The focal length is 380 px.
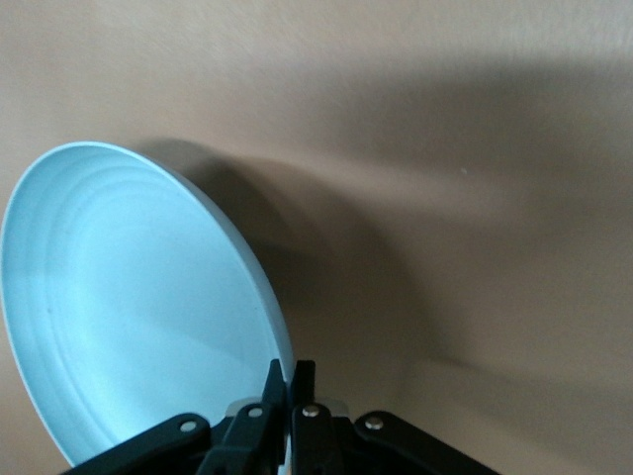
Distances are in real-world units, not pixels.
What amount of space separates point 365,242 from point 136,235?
0.385ft

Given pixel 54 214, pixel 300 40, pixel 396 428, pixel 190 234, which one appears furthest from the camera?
pixel 54 214

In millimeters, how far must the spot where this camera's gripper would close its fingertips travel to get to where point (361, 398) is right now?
55

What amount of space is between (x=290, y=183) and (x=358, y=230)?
3.9 centimetres

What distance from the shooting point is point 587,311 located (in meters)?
0.135

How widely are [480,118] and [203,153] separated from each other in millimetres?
136

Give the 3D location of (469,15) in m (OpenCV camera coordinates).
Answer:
(0.050, -0.074, 0.125)

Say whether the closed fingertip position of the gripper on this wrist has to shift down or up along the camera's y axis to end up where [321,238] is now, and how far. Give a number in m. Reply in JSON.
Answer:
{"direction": "up", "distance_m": 0.060}

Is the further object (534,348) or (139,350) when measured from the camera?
(139,350)

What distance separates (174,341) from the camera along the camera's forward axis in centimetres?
20.8

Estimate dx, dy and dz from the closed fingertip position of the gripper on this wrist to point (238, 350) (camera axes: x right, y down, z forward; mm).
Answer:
(-28, -6, 22)

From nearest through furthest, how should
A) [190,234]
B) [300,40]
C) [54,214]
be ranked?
[300,40], [190,234], [54,214]

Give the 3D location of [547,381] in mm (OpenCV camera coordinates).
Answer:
(90, 56, 150)

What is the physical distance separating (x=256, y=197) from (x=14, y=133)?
0.747 ft

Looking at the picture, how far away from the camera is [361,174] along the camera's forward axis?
16.2 cm

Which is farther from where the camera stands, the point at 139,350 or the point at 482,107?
the point at 139,350

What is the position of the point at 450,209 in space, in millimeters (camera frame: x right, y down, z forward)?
(51, -12, 148)

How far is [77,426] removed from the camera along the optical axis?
0.235 m

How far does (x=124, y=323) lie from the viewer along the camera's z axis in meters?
0.221

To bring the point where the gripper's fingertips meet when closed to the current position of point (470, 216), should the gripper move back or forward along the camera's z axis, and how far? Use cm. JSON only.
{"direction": "back", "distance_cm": 1.9}

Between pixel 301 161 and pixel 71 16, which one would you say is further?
pixel 71 16

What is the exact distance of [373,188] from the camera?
0.161 metres

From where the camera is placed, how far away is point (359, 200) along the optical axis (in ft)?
0.545

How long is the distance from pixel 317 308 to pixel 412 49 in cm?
12.4

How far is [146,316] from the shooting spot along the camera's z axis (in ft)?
0.696

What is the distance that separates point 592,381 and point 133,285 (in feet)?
0.713

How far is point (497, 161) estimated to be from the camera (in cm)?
13.5
